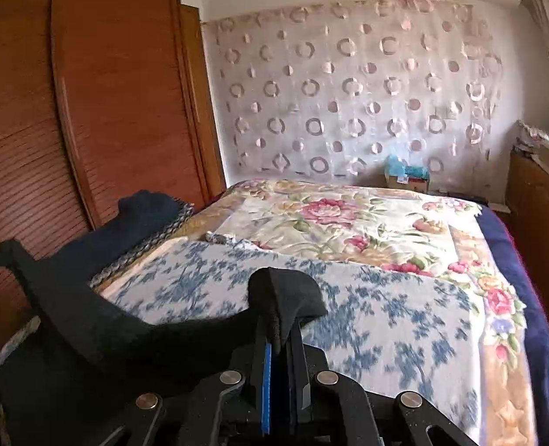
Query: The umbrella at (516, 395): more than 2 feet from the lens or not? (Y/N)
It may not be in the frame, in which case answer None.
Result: None
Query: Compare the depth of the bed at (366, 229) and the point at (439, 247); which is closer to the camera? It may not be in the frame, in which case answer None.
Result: point at (439, 247)
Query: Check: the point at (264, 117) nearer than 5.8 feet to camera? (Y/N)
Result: N
